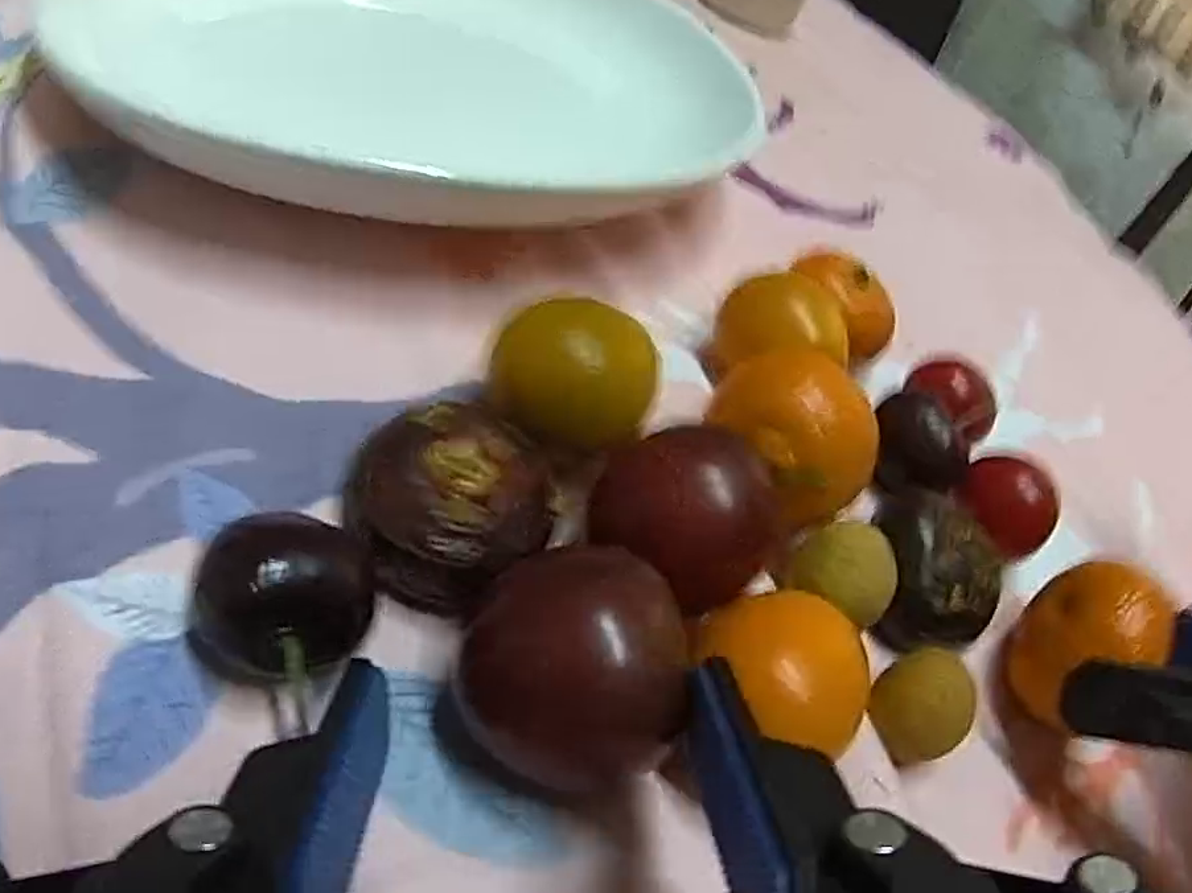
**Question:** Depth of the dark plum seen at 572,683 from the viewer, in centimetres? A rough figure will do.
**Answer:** About 11 cm.

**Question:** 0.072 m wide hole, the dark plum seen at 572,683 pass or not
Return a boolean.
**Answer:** True

